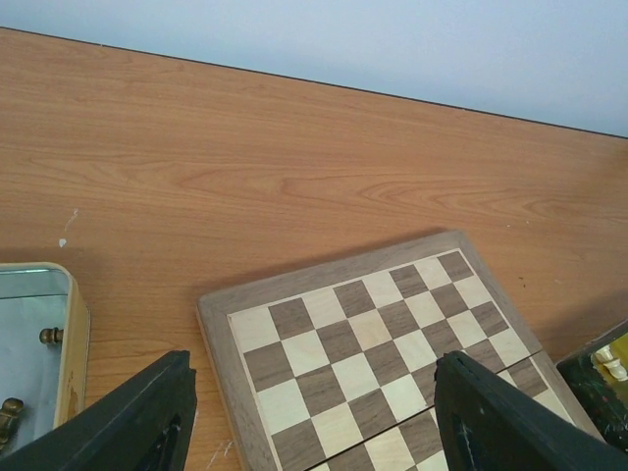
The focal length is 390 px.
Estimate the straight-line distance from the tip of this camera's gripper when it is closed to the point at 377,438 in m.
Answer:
0.218

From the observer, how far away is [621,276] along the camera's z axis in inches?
19.09

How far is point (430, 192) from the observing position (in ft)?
1.560

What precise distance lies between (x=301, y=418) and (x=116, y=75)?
1.406 feet

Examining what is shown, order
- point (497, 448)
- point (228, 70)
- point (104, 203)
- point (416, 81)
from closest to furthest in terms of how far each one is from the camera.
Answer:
point (497, 448) → point (104, 203) → point (228, 70) → point (416, 81)

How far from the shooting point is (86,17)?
461 millimetres

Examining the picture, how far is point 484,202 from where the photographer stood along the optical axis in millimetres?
492

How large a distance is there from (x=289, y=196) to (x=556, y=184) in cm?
41.2

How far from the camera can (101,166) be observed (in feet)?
1.225

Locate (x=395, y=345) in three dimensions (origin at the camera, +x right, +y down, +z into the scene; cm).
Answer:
(7.2, 9.2, 32.2)

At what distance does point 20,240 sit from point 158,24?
1.052ft

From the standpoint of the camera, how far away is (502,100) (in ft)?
2.081

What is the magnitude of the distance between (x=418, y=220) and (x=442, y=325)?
0.140 metres

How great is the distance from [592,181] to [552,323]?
30.9 centimetres

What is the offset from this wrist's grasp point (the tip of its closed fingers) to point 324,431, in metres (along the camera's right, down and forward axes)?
(0.008, 0.103, 0.175)

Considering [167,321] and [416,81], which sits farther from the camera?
[416,81]

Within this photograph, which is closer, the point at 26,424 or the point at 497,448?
the point at 497,448

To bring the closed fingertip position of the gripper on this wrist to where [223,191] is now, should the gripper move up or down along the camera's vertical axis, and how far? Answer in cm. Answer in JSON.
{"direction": "up", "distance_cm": 8.1}

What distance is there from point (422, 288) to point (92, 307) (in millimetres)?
284

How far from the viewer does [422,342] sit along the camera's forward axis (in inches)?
12.97

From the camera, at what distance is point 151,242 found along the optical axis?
1.123 feet

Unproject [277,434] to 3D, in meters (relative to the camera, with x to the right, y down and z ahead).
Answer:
(-0.023, 0.135, 0.262)

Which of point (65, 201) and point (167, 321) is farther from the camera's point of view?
point (65, 201)

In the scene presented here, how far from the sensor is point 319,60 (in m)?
0.542

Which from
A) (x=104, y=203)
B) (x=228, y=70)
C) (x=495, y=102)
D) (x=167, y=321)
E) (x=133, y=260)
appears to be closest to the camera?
(x=167, y=321)

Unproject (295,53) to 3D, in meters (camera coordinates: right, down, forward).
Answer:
(-0.021, -0.254, 0.530)

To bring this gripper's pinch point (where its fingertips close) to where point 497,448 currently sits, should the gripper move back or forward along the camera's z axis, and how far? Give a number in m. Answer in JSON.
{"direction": "back", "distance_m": 0.030}
